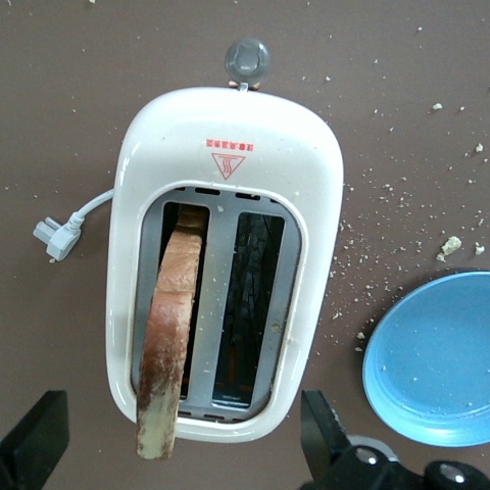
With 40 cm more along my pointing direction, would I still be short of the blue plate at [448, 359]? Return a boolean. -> false
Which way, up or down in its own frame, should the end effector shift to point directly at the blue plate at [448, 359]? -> down
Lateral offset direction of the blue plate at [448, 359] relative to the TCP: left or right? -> right
